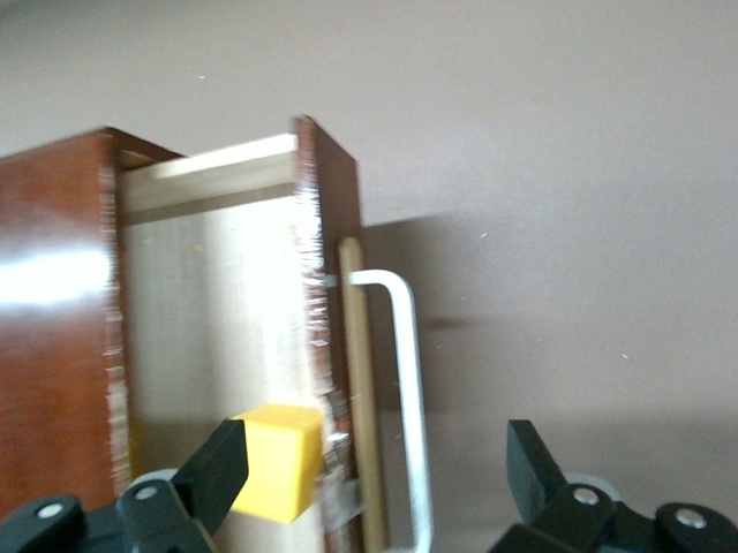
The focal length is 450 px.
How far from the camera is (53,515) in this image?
0.099m

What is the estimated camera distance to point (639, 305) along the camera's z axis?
337 millimetres

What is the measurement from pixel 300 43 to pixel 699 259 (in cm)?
40.0

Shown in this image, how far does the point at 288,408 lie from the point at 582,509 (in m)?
0.220

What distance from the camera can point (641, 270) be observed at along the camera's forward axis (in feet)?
1.104

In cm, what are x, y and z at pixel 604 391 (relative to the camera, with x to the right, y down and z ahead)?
(18.0, 8.5, 34.3)

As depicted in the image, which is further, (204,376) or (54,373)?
(204,376)

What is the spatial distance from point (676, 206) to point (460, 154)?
16.9 cm

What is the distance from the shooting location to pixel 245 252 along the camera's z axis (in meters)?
0.305

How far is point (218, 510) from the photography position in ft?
0.455

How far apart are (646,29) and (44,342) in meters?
0.468

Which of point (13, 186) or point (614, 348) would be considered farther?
point (614, 348)

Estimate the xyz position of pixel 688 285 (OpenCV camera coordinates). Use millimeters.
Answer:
(233, 3, 326)

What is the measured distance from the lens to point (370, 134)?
0.415m

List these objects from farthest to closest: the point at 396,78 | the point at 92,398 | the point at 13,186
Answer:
the point at 396,78 → the point at 13,186 → the point at 92,398

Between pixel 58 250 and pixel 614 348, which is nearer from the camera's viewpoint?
pixel 58 250

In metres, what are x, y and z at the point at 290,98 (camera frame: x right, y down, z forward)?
(-0.083, -0.183, 0.445)

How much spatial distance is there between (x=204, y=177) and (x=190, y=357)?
4.91 inches

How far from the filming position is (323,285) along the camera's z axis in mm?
223

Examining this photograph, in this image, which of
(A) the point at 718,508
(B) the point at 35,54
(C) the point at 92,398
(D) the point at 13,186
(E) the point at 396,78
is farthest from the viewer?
(B) the point at 35,54

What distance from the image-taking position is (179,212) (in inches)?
12.22

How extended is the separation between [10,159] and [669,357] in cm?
46.3

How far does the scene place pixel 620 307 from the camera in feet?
1.118
